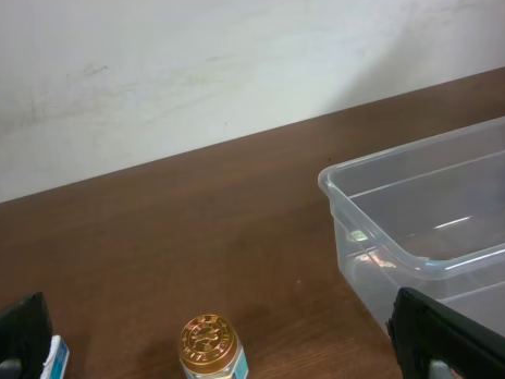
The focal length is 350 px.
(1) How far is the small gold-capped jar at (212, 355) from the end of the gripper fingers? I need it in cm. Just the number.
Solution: 14.1
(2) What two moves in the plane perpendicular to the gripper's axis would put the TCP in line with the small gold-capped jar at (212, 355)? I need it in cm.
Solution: left by 0.7, down by 11.8
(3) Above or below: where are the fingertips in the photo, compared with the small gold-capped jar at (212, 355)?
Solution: above
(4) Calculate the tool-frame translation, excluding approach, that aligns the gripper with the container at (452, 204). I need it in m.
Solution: right by 0.219, down by 0.094
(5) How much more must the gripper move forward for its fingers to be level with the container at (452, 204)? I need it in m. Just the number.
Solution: 0.225
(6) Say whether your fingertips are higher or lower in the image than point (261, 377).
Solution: higher
